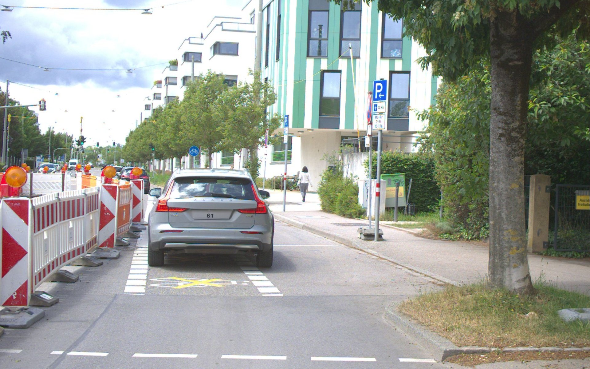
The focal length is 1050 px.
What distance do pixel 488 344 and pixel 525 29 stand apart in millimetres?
3239

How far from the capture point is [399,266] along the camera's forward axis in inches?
652

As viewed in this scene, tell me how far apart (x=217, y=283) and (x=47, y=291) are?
2.38 meters

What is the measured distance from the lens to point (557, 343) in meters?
8.80

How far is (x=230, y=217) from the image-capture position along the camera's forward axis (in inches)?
575

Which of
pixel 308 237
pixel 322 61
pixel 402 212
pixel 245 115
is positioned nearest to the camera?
pixel 308 237

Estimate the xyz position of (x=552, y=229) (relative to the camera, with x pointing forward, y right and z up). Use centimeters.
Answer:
(1892, 466, -87)

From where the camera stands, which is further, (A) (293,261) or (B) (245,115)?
(B) (245,115)

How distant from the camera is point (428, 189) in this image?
104ft

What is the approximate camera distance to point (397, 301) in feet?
39.9

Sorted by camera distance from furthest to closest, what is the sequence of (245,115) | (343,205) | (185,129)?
(185,129), (245,115), (343,205)

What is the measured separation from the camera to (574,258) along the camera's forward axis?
18877mm

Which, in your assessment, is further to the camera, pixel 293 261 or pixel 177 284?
pixel 293 261

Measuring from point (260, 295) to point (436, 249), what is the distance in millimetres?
7907

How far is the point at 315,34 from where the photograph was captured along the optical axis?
5825 centimetres

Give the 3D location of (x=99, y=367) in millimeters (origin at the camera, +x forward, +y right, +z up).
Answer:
(7964, -1462, -1404)

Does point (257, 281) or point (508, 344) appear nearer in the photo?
point (508, 344)

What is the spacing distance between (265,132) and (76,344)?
35.3m

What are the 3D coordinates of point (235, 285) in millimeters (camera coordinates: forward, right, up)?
(13658, -743, -1345)

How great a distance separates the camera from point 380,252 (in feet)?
63.9

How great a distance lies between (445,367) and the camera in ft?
27.2

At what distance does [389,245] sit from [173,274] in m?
6.63

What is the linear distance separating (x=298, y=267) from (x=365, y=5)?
4.49 metres
